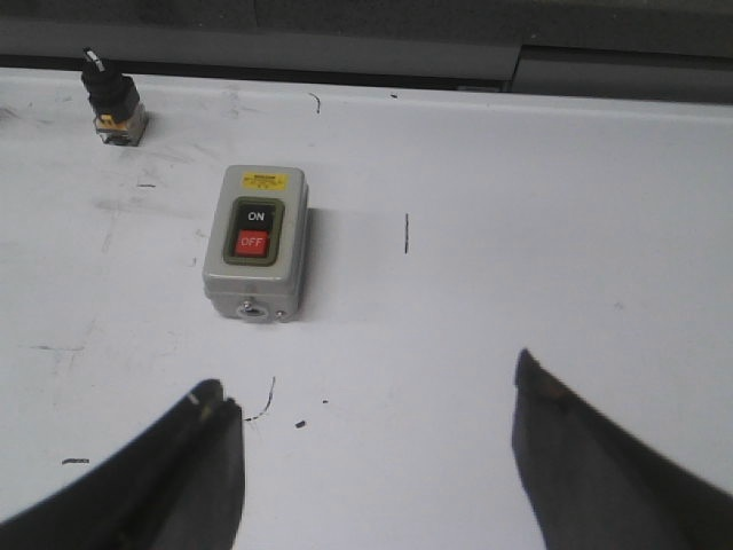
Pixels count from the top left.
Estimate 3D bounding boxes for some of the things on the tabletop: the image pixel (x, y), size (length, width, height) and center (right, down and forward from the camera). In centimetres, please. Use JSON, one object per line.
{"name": "gray switch box", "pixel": [254, 259], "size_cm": [9.6, 5.7, 5.4], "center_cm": [-7.0, -2.0, 38.2]}

